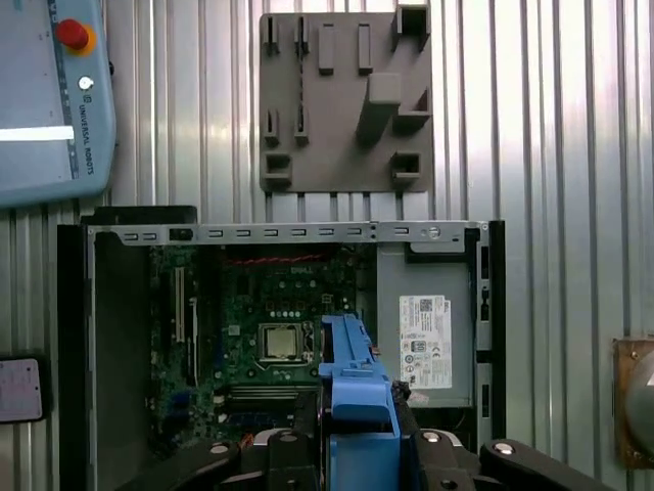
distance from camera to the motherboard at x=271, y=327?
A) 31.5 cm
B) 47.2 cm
B
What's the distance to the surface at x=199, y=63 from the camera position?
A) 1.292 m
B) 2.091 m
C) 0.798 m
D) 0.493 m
D
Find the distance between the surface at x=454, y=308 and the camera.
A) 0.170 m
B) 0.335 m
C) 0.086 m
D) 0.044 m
B
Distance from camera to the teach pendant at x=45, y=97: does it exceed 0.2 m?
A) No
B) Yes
B
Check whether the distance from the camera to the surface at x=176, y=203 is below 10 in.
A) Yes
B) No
B
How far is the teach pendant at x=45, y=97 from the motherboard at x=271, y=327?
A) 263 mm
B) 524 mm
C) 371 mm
C
